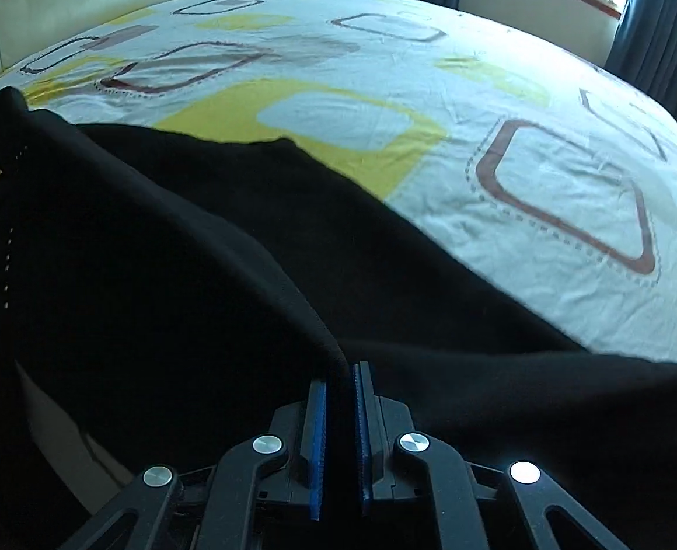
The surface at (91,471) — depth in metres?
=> ~0.13 metres
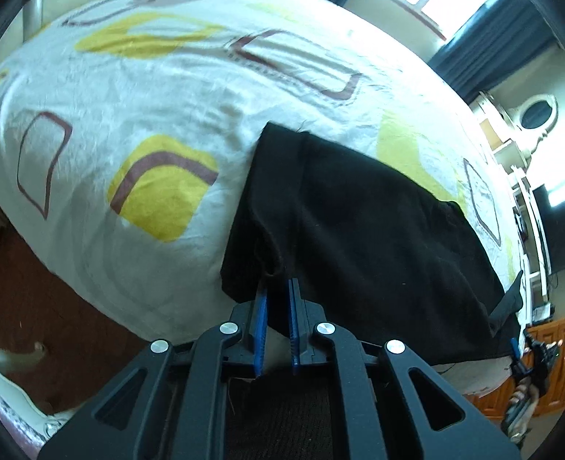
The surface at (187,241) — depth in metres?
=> ~0.15 metres
